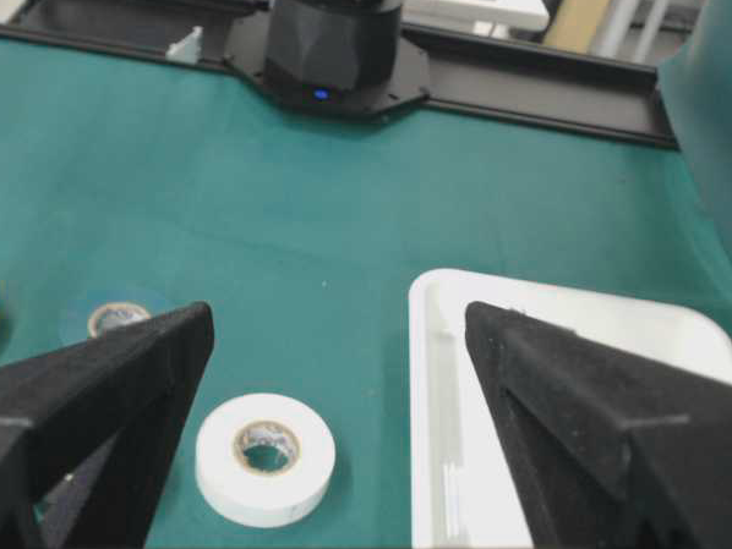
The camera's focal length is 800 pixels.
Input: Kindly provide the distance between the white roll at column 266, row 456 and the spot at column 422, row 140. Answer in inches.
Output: Somewhere around 15.3 in.
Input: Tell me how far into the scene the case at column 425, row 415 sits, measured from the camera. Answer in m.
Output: That's 0.434 m.
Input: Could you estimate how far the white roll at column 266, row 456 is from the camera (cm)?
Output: Close to 44.0 cm.
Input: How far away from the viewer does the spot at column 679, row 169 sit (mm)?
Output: 786 mm or so.
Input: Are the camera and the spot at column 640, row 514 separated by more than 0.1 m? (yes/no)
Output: no
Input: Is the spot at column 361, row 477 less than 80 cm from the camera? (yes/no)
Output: yes
